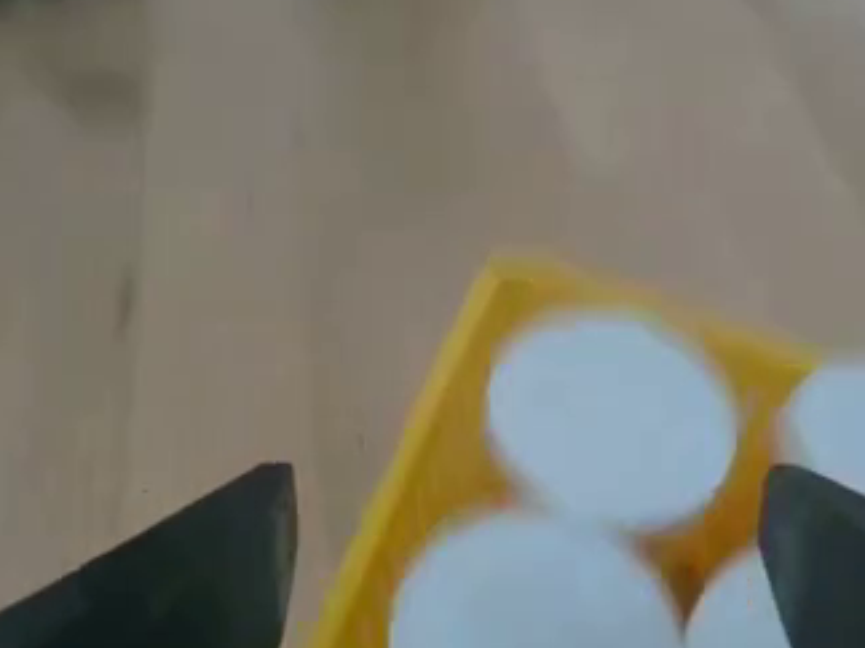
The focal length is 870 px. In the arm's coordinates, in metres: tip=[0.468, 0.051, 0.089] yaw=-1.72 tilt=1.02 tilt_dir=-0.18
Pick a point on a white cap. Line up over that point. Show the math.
White cap: pixel (534, 630)
Spot straight below the gripper: (512, 603)
Error right in the picture ≈ 0.003 m
Error up in the picture ≈ -0.004 m
Picture right, in the arm's axes = (cos(yaw), sin(yaw)) = (cos(-1.72), sin(-1.72)) = (-0.149, -0.989)
Picture up, in the arm's axes = (-sin(yaw), cos(yaw)) = (0.989, -0.149)
Move = error right * picture right + error up * picture up = 0.003 * (-0.149, -0.989) + (-0.004) * (0.989, -0.149) = (-0.004, -0.002) m
Goal = tip + move = (0.468, 0.051) + (-0.004, -0.002) = (0.464, 0.049) m
Length of the move = sqrt((-0.004)^2 + (-0.002)^2) = 0.004 m
Lined up to begin with (within 0.02 m)? 0.004 < 0.02, so yes
